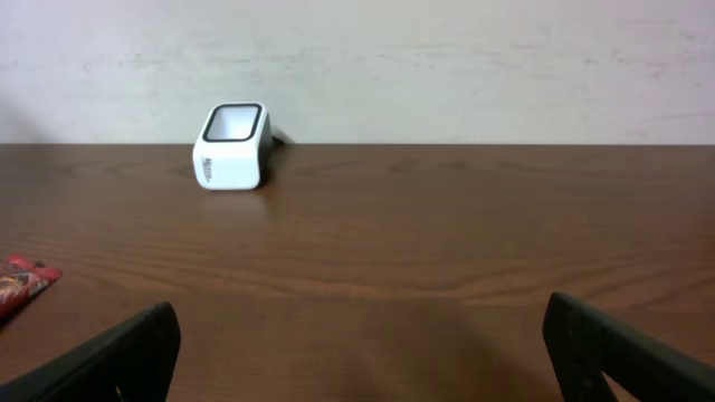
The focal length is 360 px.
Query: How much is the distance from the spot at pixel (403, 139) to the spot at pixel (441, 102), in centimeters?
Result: Approximately 8.4 cm
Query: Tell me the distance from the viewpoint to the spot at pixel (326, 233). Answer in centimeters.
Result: Approximately 40.0 cm
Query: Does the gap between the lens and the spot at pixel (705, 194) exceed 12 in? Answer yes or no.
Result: Yes
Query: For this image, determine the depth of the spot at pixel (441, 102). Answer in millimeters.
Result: Approximately 562 mm
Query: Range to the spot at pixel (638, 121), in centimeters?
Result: Approximately 54.9 cm
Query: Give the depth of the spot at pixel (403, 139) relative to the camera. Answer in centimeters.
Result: Approximately 60.0 cm
